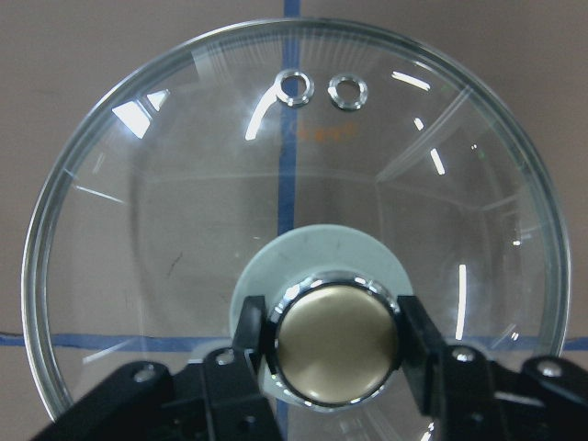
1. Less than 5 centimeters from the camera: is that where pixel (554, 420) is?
No.
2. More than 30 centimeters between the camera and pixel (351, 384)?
No.
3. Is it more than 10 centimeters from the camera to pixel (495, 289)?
Yes.
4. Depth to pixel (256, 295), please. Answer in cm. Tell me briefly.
Its depth is about 15.6 centimeters.
